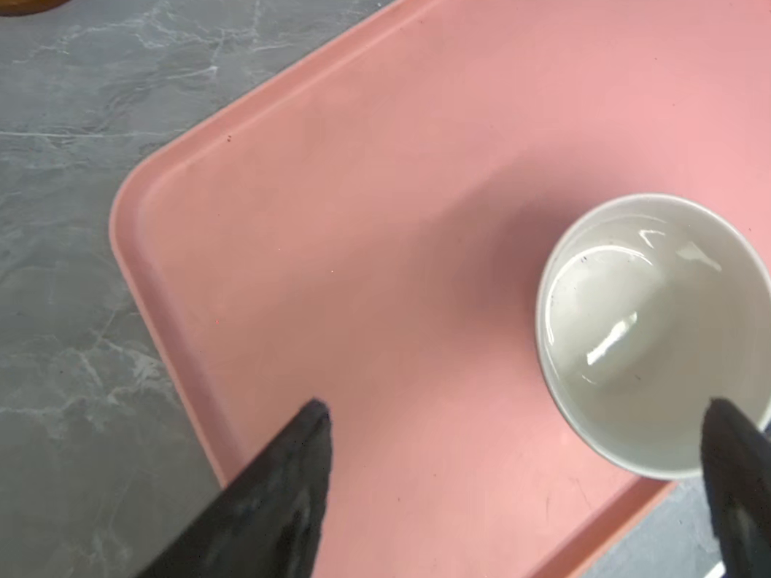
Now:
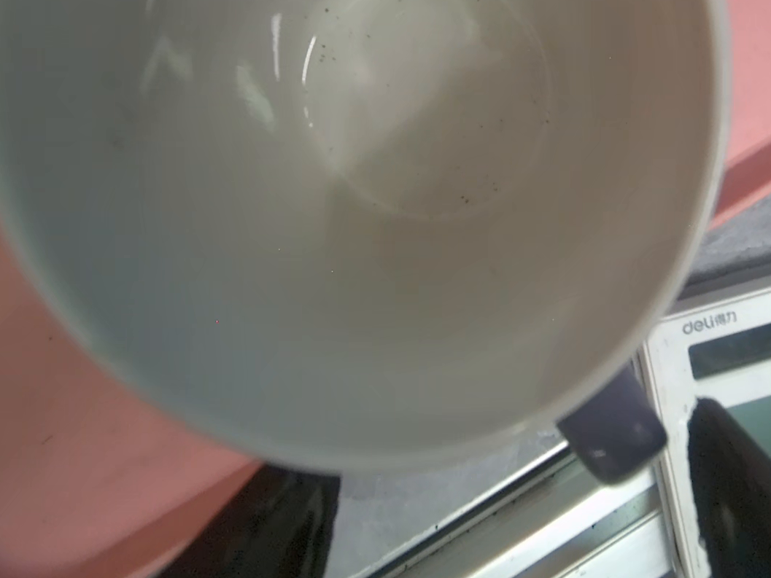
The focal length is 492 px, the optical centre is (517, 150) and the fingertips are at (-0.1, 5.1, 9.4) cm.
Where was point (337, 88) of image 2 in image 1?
[563, 319]
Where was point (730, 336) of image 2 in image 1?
out of view
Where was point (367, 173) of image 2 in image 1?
[584, 366]
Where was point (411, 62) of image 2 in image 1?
[599, 301]
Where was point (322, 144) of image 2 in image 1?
[560, 353]
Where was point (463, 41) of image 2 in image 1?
[626, 290]
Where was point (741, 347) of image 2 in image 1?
out of view
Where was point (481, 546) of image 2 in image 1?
out of view
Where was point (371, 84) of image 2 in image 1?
[580, 316]
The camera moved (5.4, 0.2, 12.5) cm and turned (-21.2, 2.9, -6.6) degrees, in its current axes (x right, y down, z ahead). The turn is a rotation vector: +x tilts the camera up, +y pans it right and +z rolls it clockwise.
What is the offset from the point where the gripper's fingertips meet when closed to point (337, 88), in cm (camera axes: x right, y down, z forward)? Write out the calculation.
Match in image 1: (563, 319)
Lens distortion: small
Without the rotation = (563, 319) rotated by (21.2, -2.9, 6.6) degrees = (528, 133)
Parallax in x = 528 − 337 = 191 px
Pixels from centre = 528 − 517 = 11 px
Depth = (focal length × move right − pixels from centre × move ahead) ÷ parallax = (492 × 5.4 − 11 × 12.5) ÷ 191 = (2656.8 − 137.5) ÷ 191 = 2519.3 ÷ 191 = 13.2 cm
Right of the camera ≈ -4.8 cm
Down from the camera ≈ -1.5 cm
From the fingertips = (right, down, depth) − fingertips = (-4.8, -1.5, 13.2) − (-0.1, 5.1, 9.4) = (-4.7, -6.6, 3.8) cm
Is that point where the fingertips would close? no
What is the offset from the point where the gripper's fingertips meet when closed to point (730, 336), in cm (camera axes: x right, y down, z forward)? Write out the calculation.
Match in image 1: out of view, so can't triangulate
Estimated depth ≈ 14.6 cm
Right of the camera ≈ 6.3 cm
Down from the camera ≈ 5.2 cm
From the fingertips = (right, down, depth) − fingertips = (6.3, 5.2, 14.6) − (-0.1, 5.1, 9.4) = (6.4, 0.1, 5.2) cm
Is that point where the fingertips would close? no
